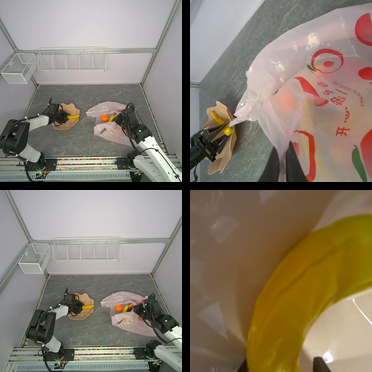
### Give an estimate of the distance between the spot at pixel (205, 243) and the spot at pixel (251, 331).
Options: 1.0 cm | 9.2 cm | 4.5 cm | 2.2 cm
4.5 cm

### What depth would a depth sensor at the camera report for the spot at pixel (234, 206)?
Options: 3.8 cm | 7.5 cm | 5.3 cm
5.3 cm

### I need to know: is the spot at pixel (205, 243) over 7 cm from the camera?
Options: No | Yes
No

### What's the camera depth reading for the spot at pixel (367, 346)?
Options: 23.8 cm | 12.8 cm | 6.9 cm
12.8 cm

### What's the camera-distance offset of the spot at pixel (310, 367) beyond the spot at pixel (251, 331)?
Options: 5.9 cm | 1.3 cm | 2.1 cm | 3.6 cm
3.6 cm

### Camera-to-spot at pixel (339, 349) range?
Options: 19.9 cm | 12.4 cm
12.4 cm

### Report the depth value at the spot at pixel (370, 354).
Options: 7.7 cm | 22.3 cm | 4.5 cm | 13.1 cm
13.1 cm

### Using depth, how far is the spot at pixel (310, 367) from the spot at pixel (370, 354)?
Options: 12.9 cm | 6.7 cm
6.7 cm

